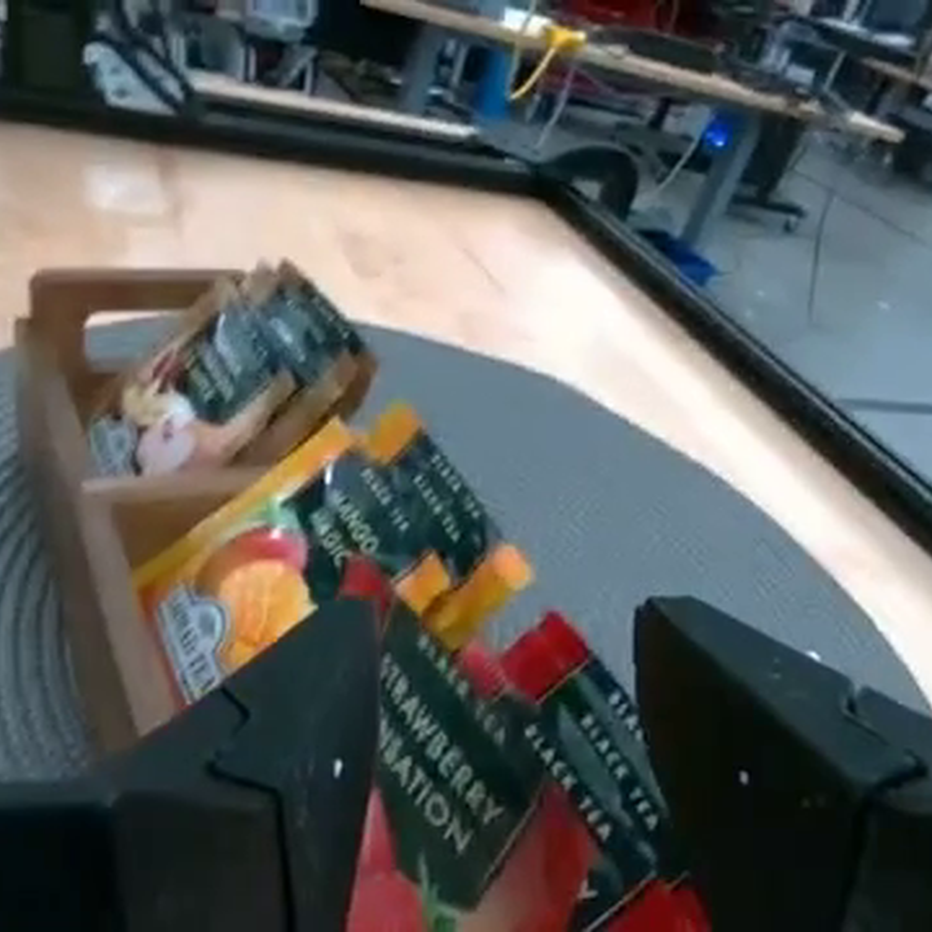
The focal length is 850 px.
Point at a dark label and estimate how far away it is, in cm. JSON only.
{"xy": [459, 788], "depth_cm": 13.8}
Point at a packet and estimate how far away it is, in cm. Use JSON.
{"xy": [488, 568], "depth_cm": 18.6}
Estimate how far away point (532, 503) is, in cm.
33.0
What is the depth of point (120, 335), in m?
0.269
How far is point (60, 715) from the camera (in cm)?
20.6
